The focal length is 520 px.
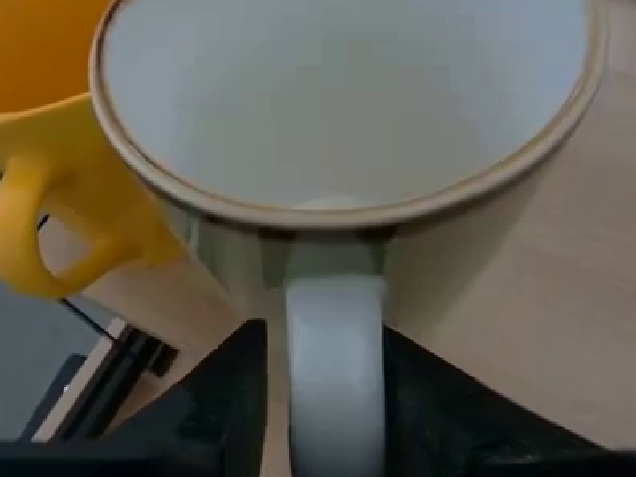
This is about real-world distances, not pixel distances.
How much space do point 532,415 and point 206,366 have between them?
46 millimetres

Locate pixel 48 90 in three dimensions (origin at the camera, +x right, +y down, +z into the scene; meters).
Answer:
(-0.094, -0.052, 0.175)

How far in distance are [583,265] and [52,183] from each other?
7.15 inches

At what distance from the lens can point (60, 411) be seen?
308 mm

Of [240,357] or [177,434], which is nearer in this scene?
[177,434]

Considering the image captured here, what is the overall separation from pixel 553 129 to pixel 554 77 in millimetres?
10

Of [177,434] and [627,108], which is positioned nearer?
[177,434]

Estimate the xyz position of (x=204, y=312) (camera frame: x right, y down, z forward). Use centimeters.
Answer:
(-4.4, 2.8, 19.6)

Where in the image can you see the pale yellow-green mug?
[350,140]

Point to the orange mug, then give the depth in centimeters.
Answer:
[13, 74], 16.5 centimeters

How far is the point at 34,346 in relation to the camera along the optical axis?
48.07 inches

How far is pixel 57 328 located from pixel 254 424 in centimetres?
134.6

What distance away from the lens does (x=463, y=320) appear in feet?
0.623

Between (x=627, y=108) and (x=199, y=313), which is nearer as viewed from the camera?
(x=199, y=313)

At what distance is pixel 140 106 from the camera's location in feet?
0.290

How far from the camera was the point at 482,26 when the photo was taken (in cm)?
9.3

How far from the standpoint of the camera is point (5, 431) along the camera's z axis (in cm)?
112.0

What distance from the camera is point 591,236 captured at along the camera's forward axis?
204 mm

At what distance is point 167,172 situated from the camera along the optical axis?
8.3cm
